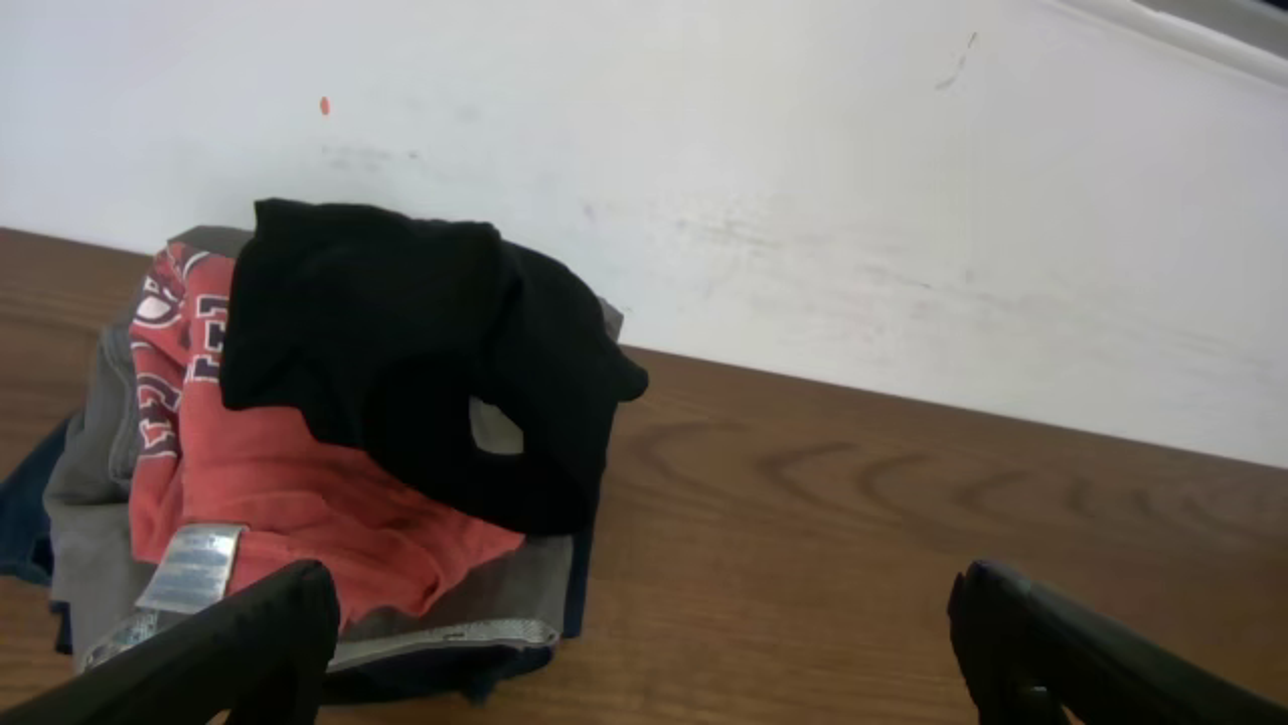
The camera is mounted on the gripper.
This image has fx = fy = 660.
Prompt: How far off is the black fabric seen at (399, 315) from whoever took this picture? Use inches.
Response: 10.6 inches

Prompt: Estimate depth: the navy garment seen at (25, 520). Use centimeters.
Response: 33.1 centimeters

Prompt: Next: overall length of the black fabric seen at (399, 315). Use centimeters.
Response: 19.2 centimeters

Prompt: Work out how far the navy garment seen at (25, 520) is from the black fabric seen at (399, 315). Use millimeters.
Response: 247 millimeters

